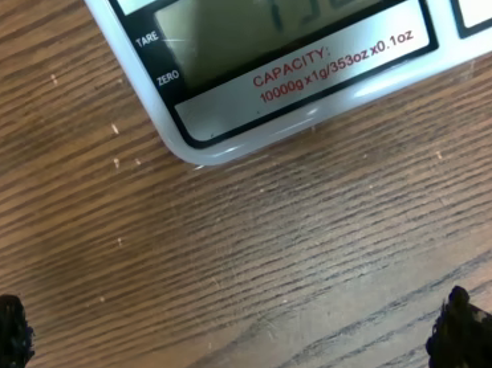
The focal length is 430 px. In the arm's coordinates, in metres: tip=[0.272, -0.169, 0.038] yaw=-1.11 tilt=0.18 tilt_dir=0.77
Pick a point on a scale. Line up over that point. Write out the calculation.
Scale: at (271, 27)
Spot straight below the gripper: (245, 232)
Error right in the image: about 0.007 m
Error up in the image: about 0.063 m
Image right, in the arm's axes = (cos(yaw), sin(yaw)) = (cos(-1.11), sin(-1.11)) = (0.445, -0.896)
Image up, in the arm's axes = (-sin(yaw), cos(yaw)) = (0.896, 0.445)
Move = error right * image right + error up * image up = 0.007 * (0.445, -0.896) + 0.063 * (0.896, 0.445) = (0.060, 0.022) m
Goal = tip + move = (0.272, -0.169) + (0.060, 0.022) = (0.332, -0.147) m
Distance to move = sqrt(0.060^2 + 0.022^2) = 0.064 m
Already lined up (within 0.02 m)? 0.064 >= 0.02, so no
